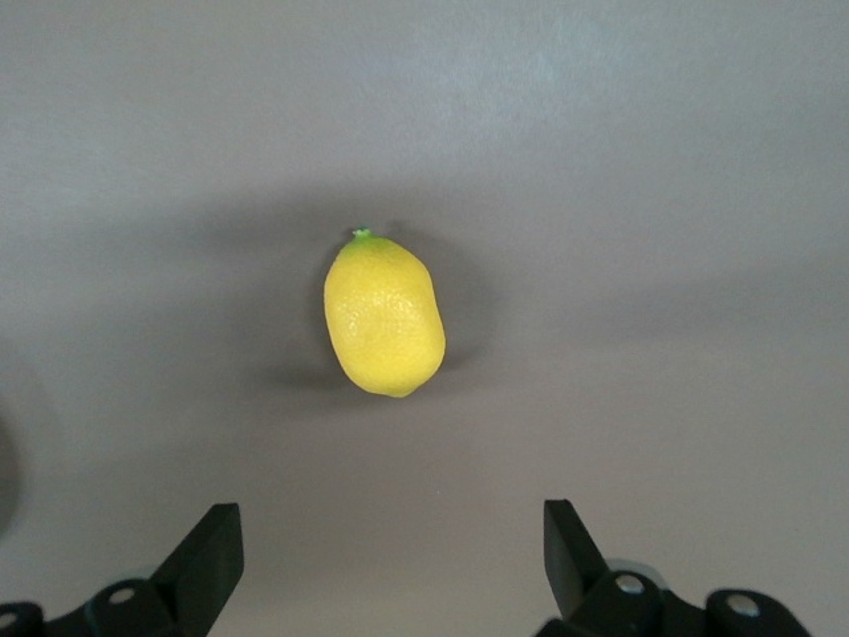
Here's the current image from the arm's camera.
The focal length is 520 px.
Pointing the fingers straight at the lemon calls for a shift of 0.4 in left and 2.1 in up.
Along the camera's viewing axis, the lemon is 9.8 in out.
